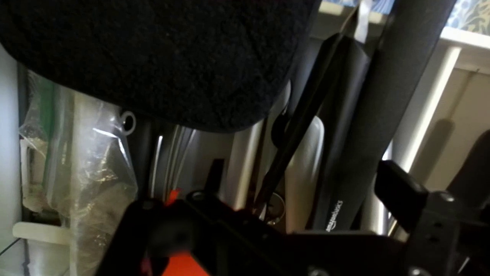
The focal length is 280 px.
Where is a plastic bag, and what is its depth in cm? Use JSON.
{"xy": [104, 188], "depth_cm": 18.9}
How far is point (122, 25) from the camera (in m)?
0.130
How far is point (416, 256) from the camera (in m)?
0.075
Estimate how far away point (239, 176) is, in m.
0.204
